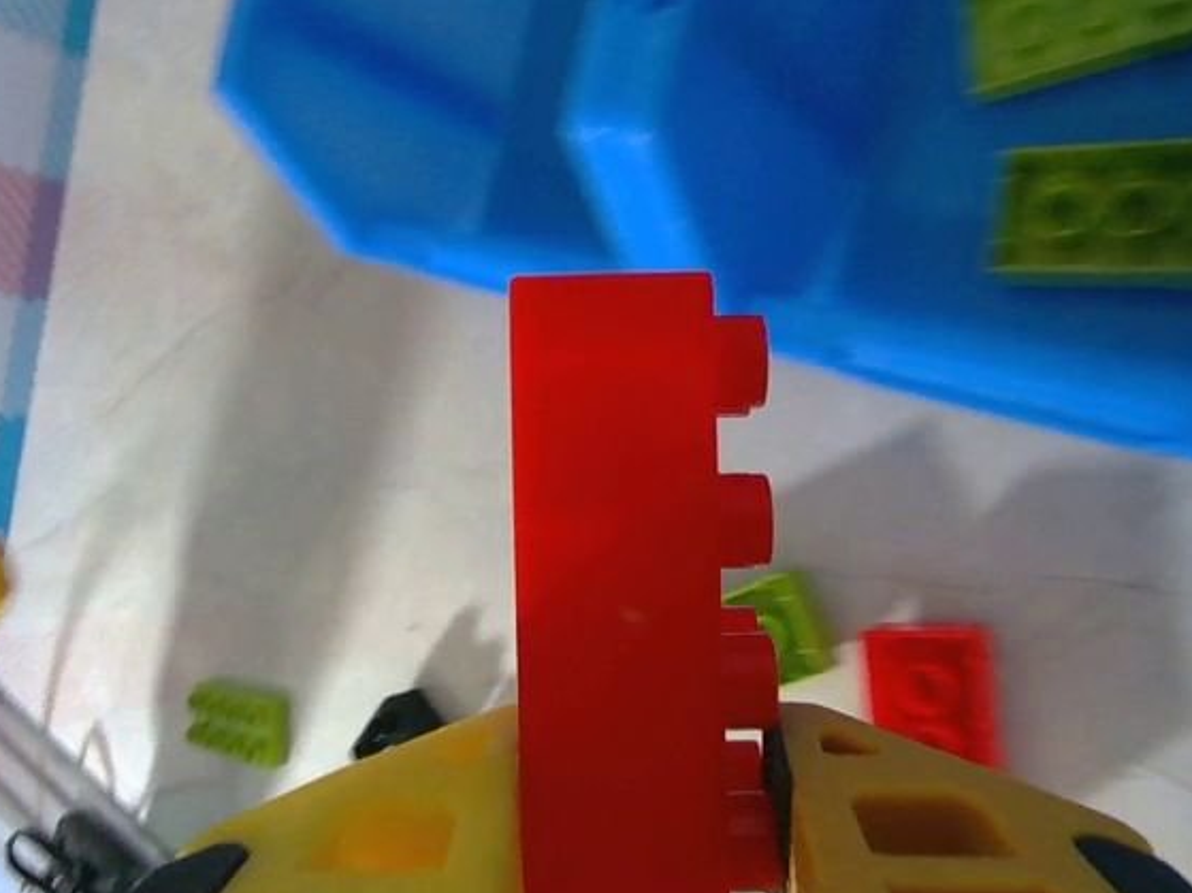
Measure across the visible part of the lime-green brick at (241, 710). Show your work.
Real size ≈ 3.4 cm
Edge pixels: (232, 754), (248, 684)
Size in pixels = √((248 − 232)² + (754 − 684)²) = 72 px
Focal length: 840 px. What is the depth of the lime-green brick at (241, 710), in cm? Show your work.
Depth = focal length × real size ÷ size in pixels = 840 × 3.4 ÷ 72 = 39.7 cm
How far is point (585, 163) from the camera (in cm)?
18.8
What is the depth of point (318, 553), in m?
0.389
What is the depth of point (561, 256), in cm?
25.6
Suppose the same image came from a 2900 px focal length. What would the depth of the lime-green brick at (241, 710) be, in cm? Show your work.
Depth = focal length × real size ÷ size in pixels = 2900 × 3.4 ÷ 72 = 136.9 cm
